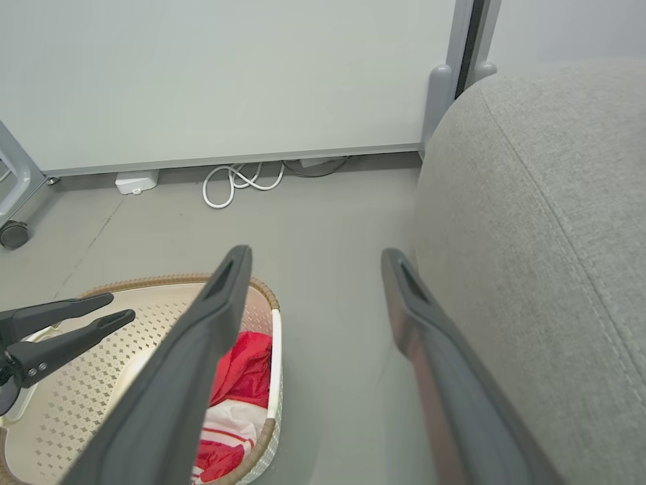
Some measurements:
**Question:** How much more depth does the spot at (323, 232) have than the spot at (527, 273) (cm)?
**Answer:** 48.0 cm.

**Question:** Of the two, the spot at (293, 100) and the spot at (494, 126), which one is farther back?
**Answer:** The spot at (293, 100) is deeper.

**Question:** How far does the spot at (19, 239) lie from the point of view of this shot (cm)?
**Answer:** Roughly 72.6 cm from the viewpoint.

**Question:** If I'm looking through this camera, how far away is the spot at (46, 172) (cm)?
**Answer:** It's roughly 79.8 cm from the lens.

